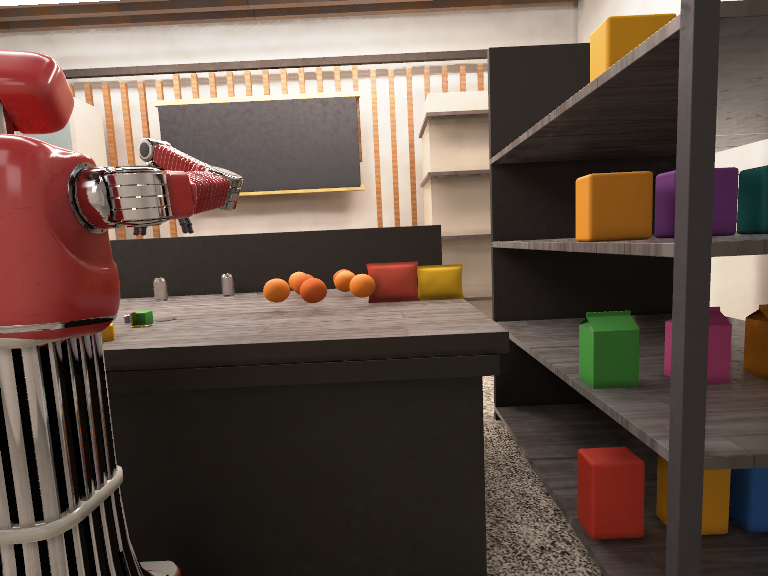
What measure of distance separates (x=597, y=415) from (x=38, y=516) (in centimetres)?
235.8

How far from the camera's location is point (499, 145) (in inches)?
91.33

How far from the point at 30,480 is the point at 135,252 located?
1984 millimetres

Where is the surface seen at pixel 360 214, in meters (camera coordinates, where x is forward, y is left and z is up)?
(4.521, 0.247, 0.773)

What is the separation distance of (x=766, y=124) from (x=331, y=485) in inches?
83.58

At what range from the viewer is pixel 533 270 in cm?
239.3

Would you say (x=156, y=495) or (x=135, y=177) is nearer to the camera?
(x=135, y=177)

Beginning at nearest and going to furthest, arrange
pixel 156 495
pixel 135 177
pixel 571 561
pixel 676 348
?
pixel 135 177, pixel 676 348, pixel 156 495, pixel 571 561

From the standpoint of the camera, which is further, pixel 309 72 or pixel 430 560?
pixel 309 72

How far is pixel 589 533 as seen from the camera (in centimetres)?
138.2

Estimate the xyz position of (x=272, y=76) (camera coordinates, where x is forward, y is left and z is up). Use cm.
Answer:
(437.0, 113.3, 214.9)

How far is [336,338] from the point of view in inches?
46.94

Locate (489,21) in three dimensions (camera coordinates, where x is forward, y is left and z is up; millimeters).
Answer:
(4316, -1059, 2675)

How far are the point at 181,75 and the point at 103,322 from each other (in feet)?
14.583

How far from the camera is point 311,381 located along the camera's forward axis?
3.881 ft

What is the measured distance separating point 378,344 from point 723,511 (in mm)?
1233

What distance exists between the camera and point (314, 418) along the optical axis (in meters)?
1.278

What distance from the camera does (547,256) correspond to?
2385mm

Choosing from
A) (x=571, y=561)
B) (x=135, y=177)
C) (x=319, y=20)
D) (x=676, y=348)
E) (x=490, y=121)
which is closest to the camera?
(x=135, y=177)

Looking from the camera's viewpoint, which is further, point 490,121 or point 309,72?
point 309,72

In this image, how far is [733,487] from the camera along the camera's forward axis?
55.95 inches

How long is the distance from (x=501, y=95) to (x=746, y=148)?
4.683ft

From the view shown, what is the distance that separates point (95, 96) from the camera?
4388 millimetres
